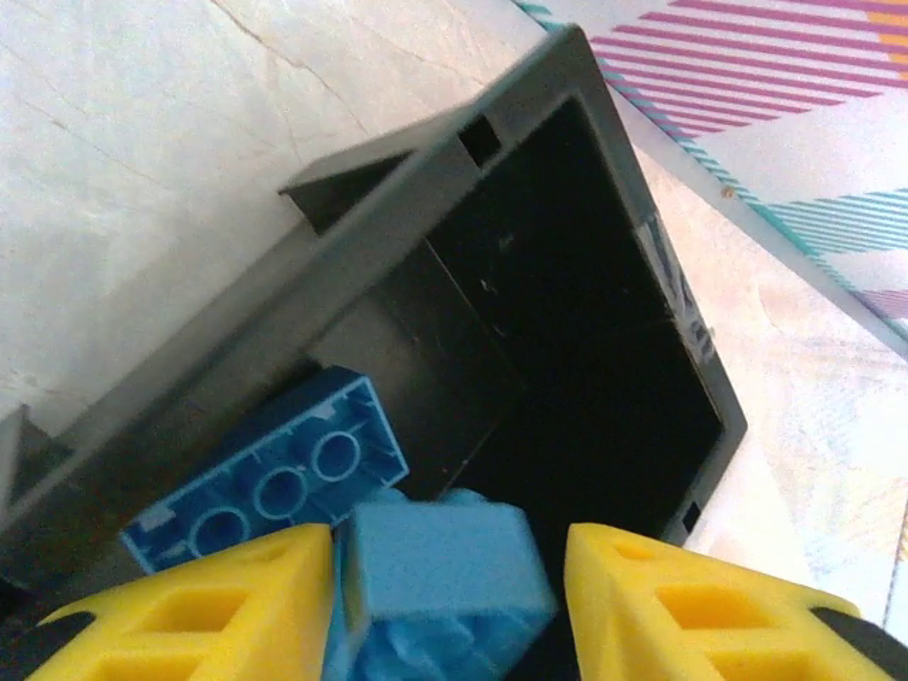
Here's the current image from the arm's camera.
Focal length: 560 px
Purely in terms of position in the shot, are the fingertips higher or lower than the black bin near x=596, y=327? lower
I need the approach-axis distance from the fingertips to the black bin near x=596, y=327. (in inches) 2.8 in
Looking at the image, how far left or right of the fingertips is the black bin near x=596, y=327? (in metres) right by 0.041 m
